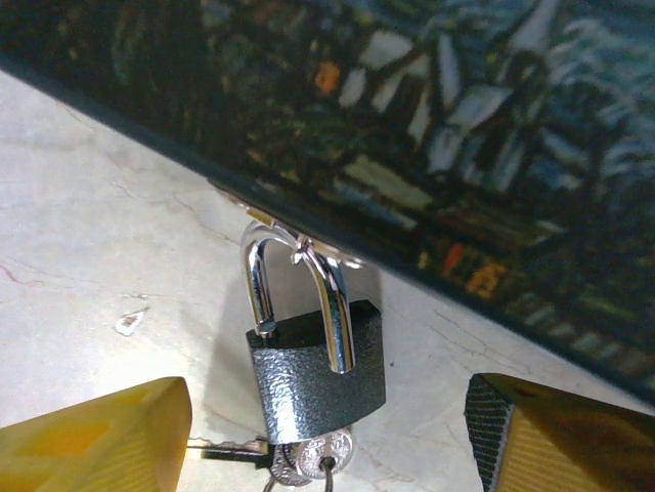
Guess how far the surface at (260, 325) is from the lens.
=> approximately 10.1 centimeters
How far away does the surface at (423, 333) sit from the point where this was shot?
=> approximately 11.2 centimeters
Which has the larger distance to the camera, the surface at (317, 422) or the surface at (528, 393)?
=> the surface at (317, 422)
What's the depth of the surface at (34, 117) in this frame?
=> approximately 11.9 centimeters
Tell me the distance between the camera and the surface at (407, 407).
=> approximately 11.2 centimeters
How much distance separates the camera from the surface at (26, 204)?
=> approximately 11.9 centimeters
